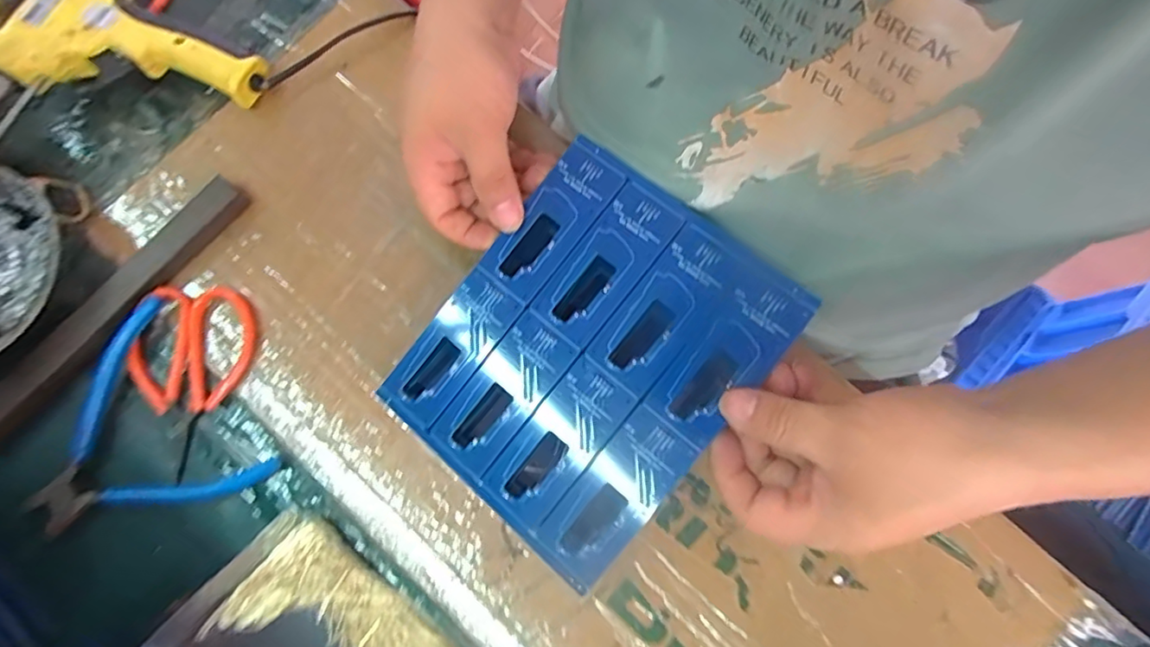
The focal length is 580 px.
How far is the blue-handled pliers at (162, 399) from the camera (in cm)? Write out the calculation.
Edges: (240, 293), (49, 536)
Physical span across the line of sight: about 18.6 cm
Span in pixels = sqrt((240 - 49)^2 + (536 - 293)^2) = 309 px
Depth = focal length * physical span / span in pixels = 580 * 18.6 / 309 = 34.9 cm
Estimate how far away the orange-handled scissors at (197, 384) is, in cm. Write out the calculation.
Edges: (224, 285), (177, 483)
Physical span across the line of sight: about 12.5 cm
Span in pixels = sqrt((224 - 177)^2 + (483 - 285)^2) = 204 px
Depth = focal length * physical span / span in pixels = 580 * 12.5 / 204 = 35.5 cm
